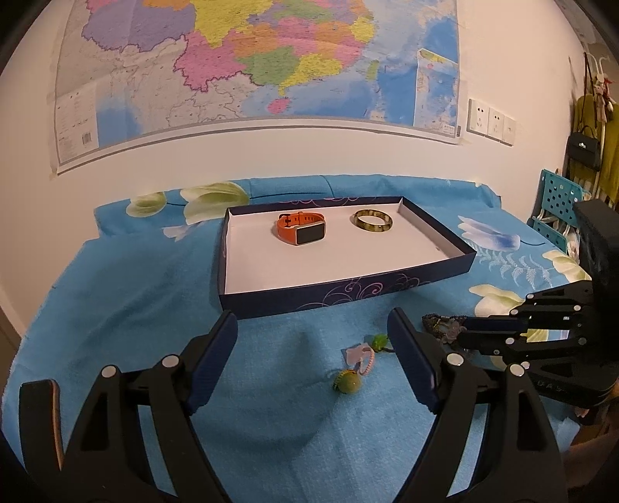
Question: What's the straight distance from the point at (242, 72) over to the point at (315, 316)?
A: 76.0 cm B: 152.1 cm C: 38.0 cm D: 19.0 cm
Answer: C

Question: Which of these is closer to the viewer: the point at (242, 72) or the point at (425, 303)?
A: the point at (425, 303) B: the point at (242, 72)
Answer: A

Question: Report the depth value at the point at (394, 218).
A: 38.1 cm B: 20.1 cm
Answer: A

Question: What's the distance from my viewpoint to the point at (149, 182)?
A: 20.6 cm B: 35.1 cm C: 12.1 cm D: 7.1 cm
Answer: B

Question: Quick one: depth of the point at (244, 324)?
A: 19.5 cm B: 40.5 cm
Answer: A

Question: Order the point at (315, 316) and the point at (321, 160) by distance to the camera: which is closest?
A: the point at (315, 316) B: the point at (321, 160)
Answer: A

Question: What is the true 3D distance from the point at (149, 182) to the point at (321, 160)?
A: 32.7 cm B: 16.5 cm
Answer: A

